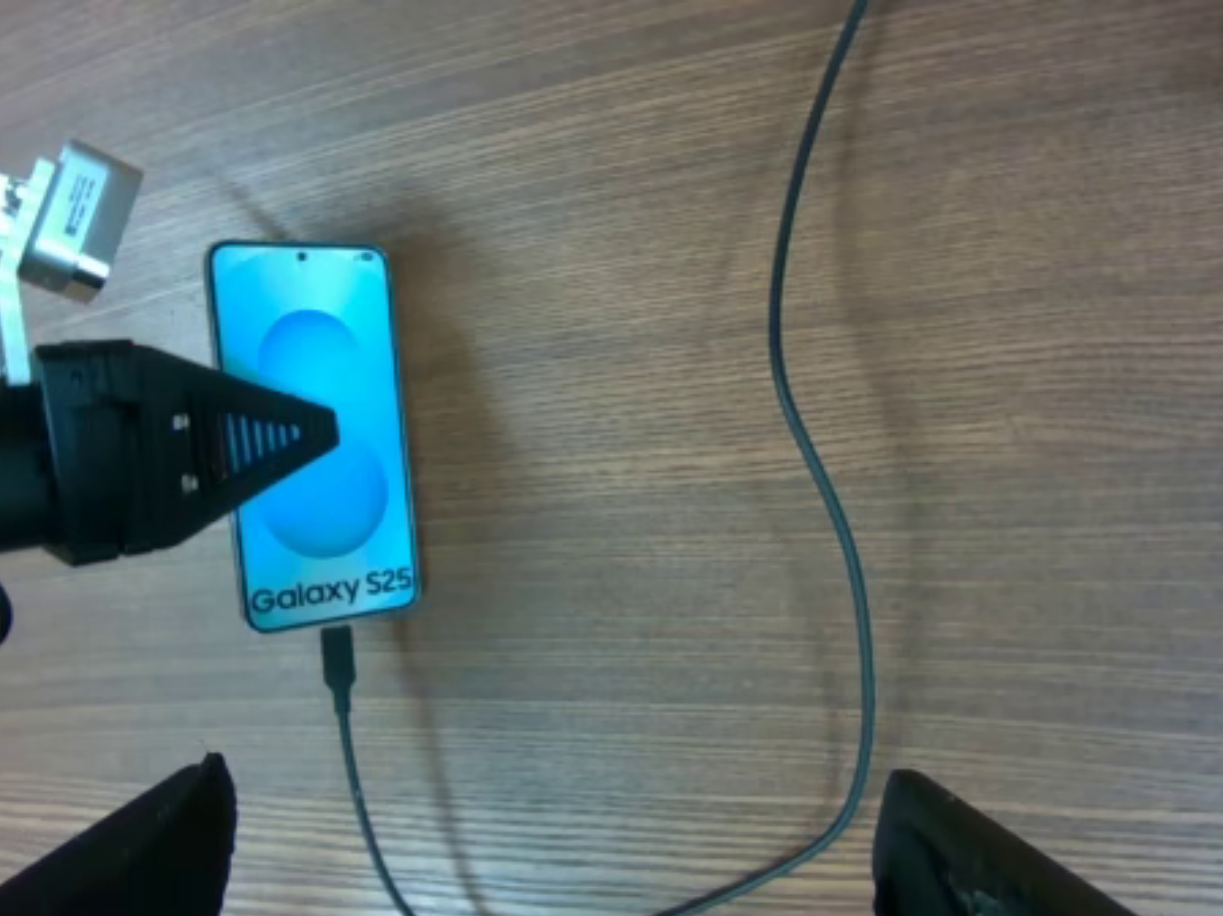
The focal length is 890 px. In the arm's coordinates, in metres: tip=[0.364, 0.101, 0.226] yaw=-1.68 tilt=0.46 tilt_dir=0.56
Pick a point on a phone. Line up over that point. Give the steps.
Phone: at (300, 297)
Where the gripper would land: (747, 536)
Offset right in the picture ≈ -0.166 m
Offset up in the picture ≈ 0.087 m
Picture right, in the arm's axes = (cos(yaw), sin(yaw)) = (cos(-1.68), sin(-1.68)) = (-0.109, -0.994)
Picture up, in the arm's axes = (-sin(yaw), cos(yaw)) = (0.994, -0.109)
Move = offset right × picture right + offset up × picture up = -0.166 × (-0.109, -0.994) + 0.087 × (0.994, -0.109) = (0.105, 0.156) m
Target = tip + move = (0.364, 0.101) + (0.105, 0.156) = (0.469, 0.257) m
Distance to move = √(0.105² + 0.156²) = 0.188 m
Lined up before moving (within 0.02 m)? 0.188 ≥ 0.02, so no
